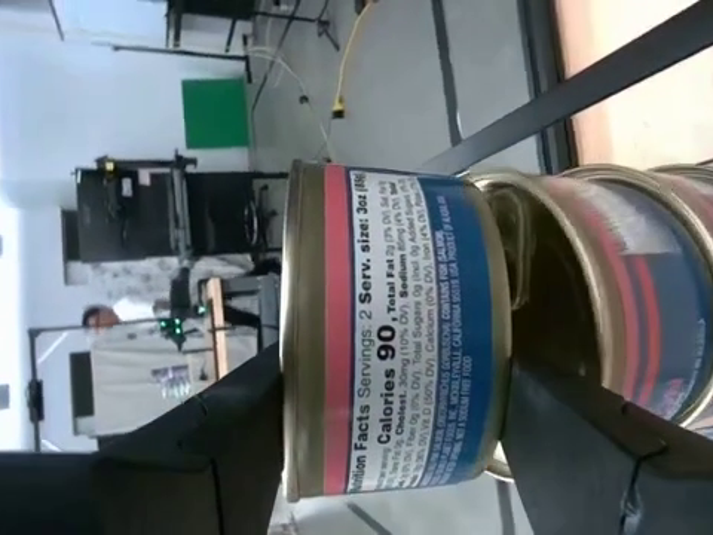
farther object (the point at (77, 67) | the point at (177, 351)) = the point at (77, 67)
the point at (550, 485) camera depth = 0.08m
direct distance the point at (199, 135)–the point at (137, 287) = 1.56m
